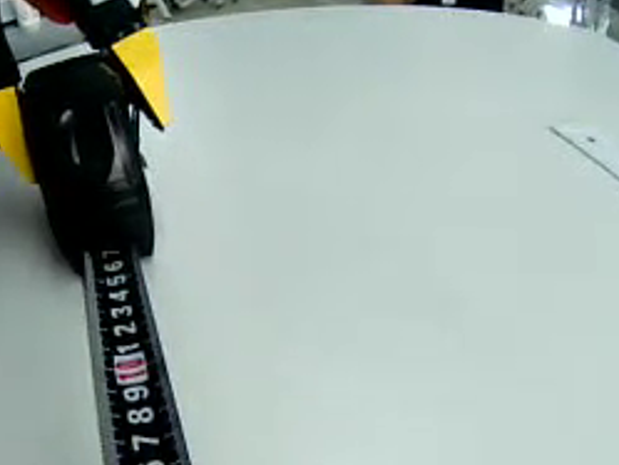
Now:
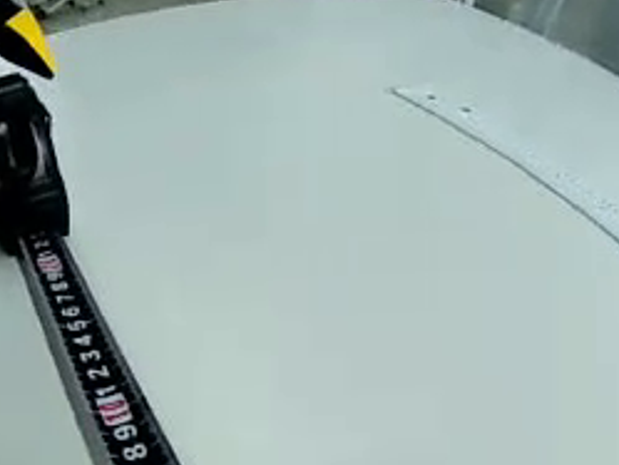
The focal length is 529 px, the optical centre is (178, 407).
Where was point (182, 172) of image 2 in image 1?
[297, 192]
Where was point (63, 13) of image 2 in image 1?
[195, 8]
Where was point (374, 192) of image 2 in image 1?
[522, 246]
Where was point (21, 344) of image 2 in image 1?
[68, 389]
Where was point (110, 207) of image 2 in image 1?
[205, 225]
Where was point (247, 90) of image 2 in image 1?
[380, 103]
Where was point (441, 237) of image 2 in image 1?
[595, 316]
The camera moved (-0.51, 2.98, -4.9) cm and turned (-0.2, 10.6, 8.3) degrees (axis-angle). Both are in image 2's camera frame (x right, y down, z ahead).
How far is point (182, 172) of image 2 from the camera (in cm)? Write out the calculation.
In image 1: (297, 192)
Lens distortion: too large to triangulate
Depth ≈ 30.4 cm
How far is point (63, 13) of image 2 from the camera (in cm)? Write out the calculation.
In image 1: (195, 8)
Lens distortion: too large to triangulate
Depth ≈ 353.4 cm
